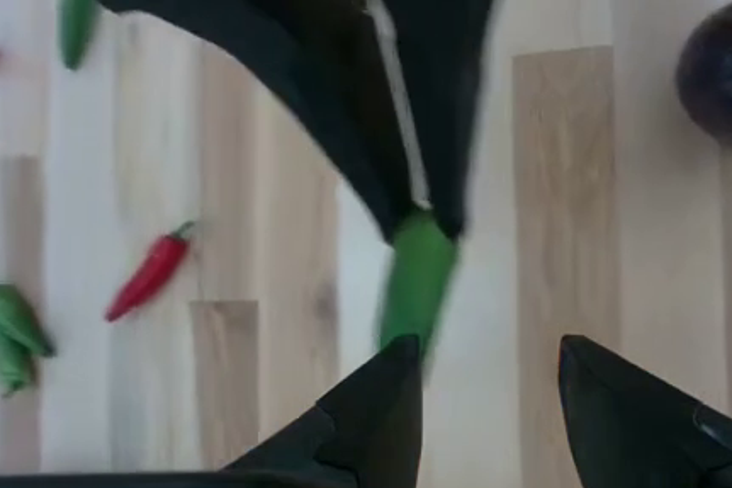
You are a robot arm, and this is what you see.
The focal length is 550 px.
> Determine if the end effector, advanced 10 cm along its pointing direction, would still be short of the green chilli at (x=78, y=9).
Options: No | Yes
Yes
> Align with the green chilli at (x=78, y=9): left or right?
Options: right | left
left
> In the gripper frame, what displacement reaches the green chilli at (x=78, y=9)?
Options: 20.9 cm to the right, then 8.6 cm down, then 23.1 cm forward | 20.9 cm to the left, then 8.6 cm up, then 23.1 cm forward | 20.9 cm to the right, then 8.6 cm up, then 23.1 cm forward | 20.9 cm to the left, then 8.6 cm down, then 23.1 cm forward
20.9 cm to the left, then 8.6 cm up, then 23.1 cm forward
